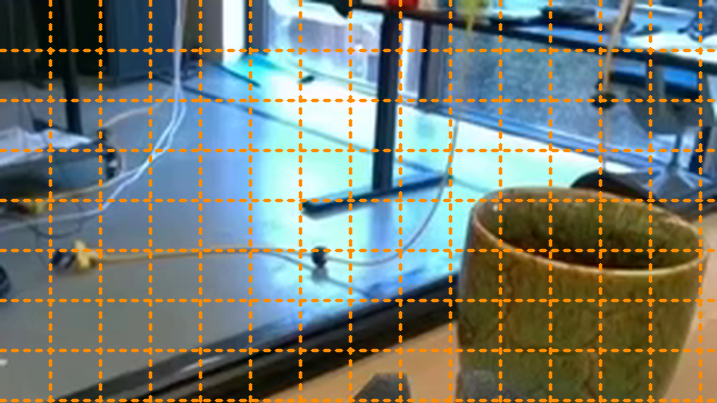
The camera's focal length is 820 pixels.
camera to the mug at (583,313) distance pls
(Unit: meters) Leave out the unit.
0.3
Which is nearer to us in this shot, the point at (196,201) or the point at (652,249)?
point at (652,249)
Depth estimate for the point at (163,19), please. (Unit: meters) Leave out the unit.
4.9
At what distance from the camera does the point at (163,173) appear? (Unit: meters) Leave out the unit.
3.7
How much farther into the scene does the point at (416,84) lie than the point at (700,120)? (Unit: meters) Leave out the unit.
2.0
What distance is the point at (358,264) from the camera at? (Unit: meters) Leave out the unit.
2.9
